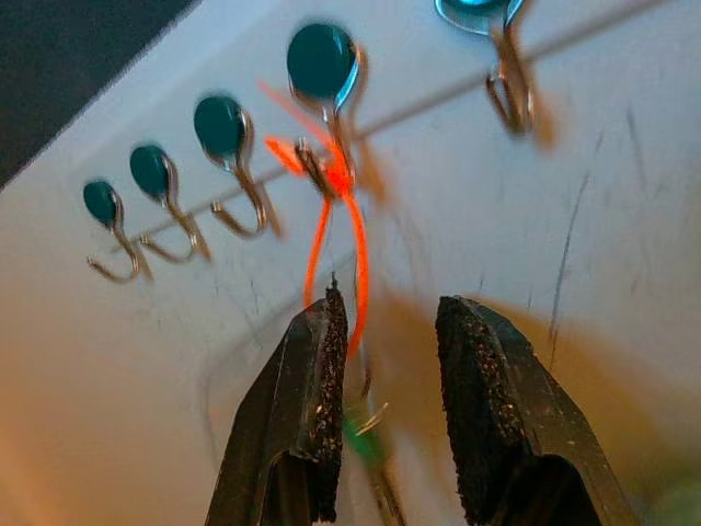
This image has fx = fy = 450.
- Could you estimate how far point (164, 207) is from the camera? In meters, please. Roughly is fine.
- 0.17 m
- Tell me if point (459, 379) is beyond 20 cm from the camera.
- No
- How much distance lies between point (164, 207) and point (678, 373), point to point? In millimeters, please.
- 162 mm
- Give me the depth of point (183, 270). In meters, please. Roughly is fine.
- 0.17 m
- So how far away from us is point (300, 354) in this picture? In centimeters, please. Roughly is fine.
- 8 cm
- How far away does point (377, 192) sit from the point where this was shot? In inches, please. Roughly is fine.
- 5 in
